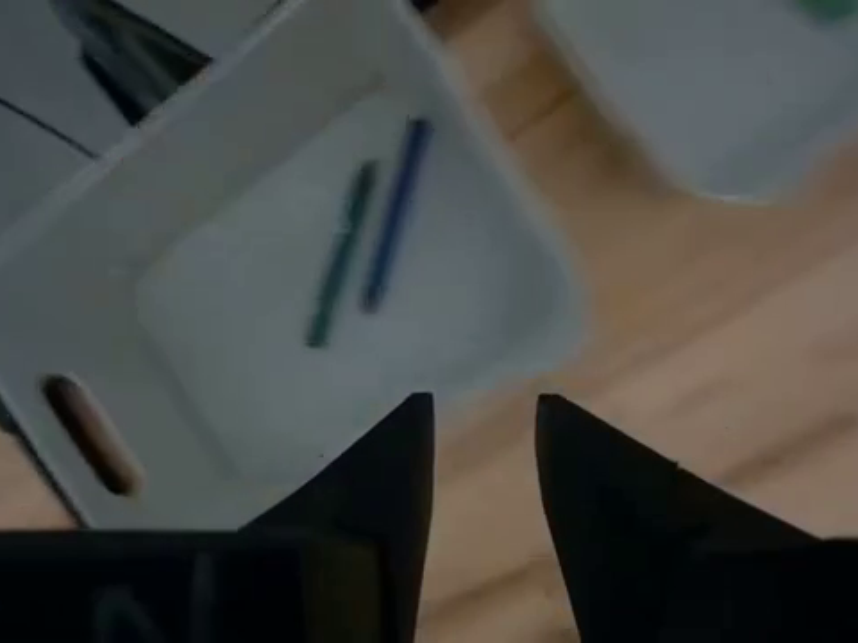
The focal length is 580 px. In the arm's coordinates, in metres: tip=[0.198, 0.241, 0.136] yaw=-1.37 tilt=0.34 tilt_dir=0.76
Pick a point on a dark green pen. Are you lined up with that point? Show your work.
Dark green pen: pixel (363, 177)
Spot straight below the gripper: (529, 349)
Offset right in the picture ≈ -0.072 m
Offset up in the picture ≈ 0.077 m
Picture right, in the arm's axes = (cos(yaw), sin(yaw)) = (cos(-1.37), sin(-1.37)) = (0.199, -0.980)
Picture up, in the arm's axes = (-sin(yaw), cos(yaw)) = (0.980, 0.199)
Move = offset right * picture right + offset up * picture up = -0.072 * (0.199, -0.980) + 0.077 * (0.980, 0.199) = (0.061, 0.086) m
Goal = tip + move = (0.198, 0.241) + (0.061, 0.086) = (0.259, 0.327) m
Length of the move = sqrt(0.061^2 + 0.086^2) = 0.105 m
Lined up (within 0.02 m)? 0.105 >= 0.02, so no
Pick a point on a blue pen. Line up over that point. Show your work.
Blue pen: pixel (420, 127)
Spot straight below the gripper: (529, 349)
Offset right in the picture ≈ -0.047 m
Offset up in the picture ≈ 0.097 m
Picture right, in the arm's axes = (cos(yaw), sin(yaw)) = (cos(-1.37), sin(-1.37)) = (0.199, -0.980)
Picture up, in the arm's axes = (-sin(yaw), cos(yaw)) = (0.980, 0.199)
Move = offset right * picture right + offset up * picture up = -0.047 * (0.199, -0.980) + 0.097 * (0.980, 0.199) = (0.086, 0.065) m
Goal = tip + move = (0.198, 0.241) + (0.086, 0.065) = (0.284, 0.306) m
Length of the move = sqrt(0.086^2 + 0.065^2) = 0.108 m
Lined up before the move (within 0.02 m)? 0.108 >= 0.02, so no
